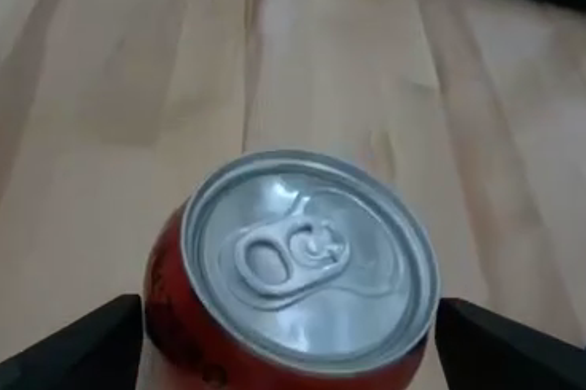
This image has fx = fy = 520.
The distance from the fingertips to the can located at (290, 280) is 1.5 cm.
